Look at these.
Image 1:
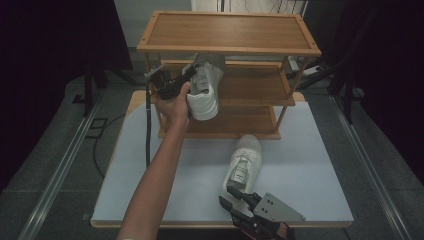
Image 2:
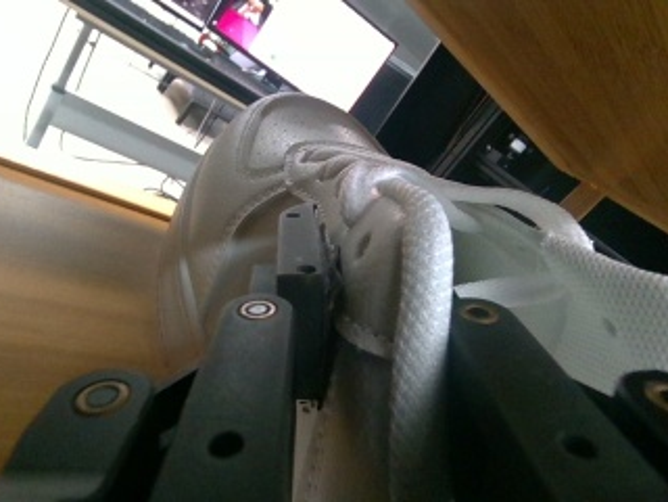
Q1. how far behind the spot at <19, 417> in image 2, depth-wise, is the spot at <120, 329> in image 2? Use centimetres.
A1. around 4.8 centimeters

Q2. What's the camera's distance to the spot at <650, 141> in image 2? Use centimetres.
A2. around 20.7 centimeters

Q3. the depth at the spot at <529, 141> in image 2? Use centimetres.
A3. around 138.9 centimeters

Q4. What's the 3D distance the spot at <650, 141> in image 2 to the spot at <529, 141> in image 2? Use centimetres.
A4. around 129.5 centimeters

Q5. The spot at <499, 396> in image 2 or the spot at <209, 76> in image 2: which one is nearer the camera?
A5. the spot at <499, 396> in image 2

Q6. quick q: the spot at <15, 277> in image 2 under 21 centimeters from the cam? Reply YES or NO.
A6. YES

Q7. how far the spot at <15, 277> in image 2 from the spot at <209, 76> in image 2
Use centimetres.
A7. around 95.2 centimeters

